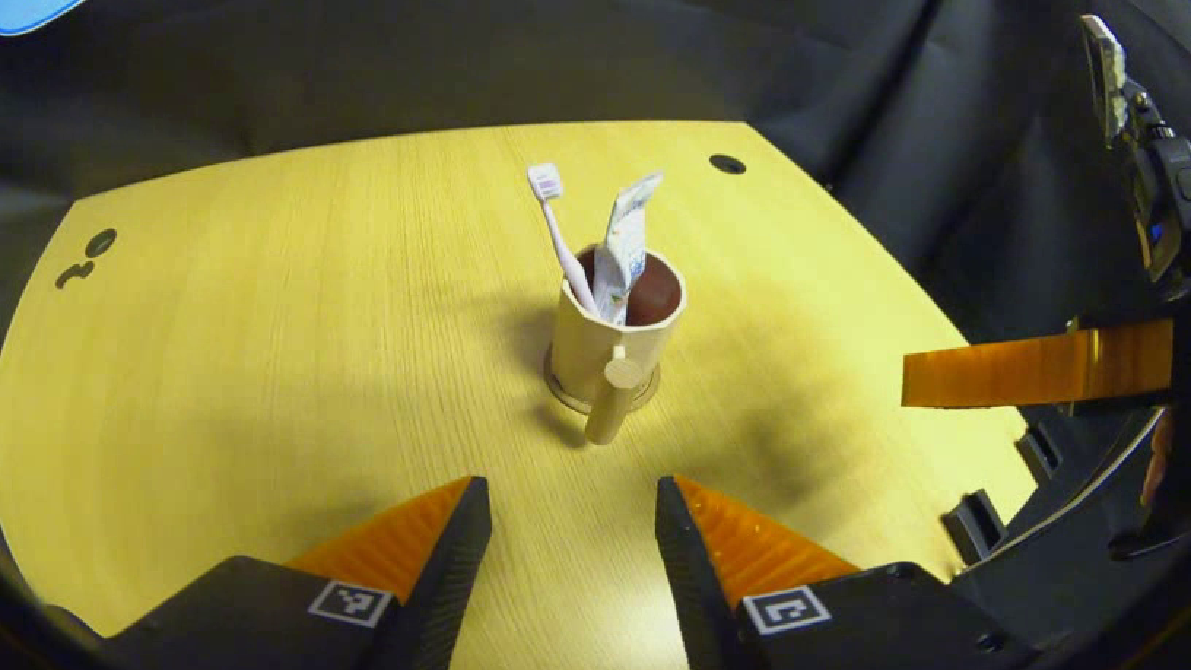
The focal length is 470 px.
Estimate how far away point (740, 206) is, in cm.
47.8
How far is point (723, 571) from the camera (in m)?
0.08
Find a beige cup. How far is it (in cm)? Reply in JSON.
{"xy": [613, 387], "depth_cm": 22.1}
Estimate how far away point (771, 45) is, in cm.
44.6
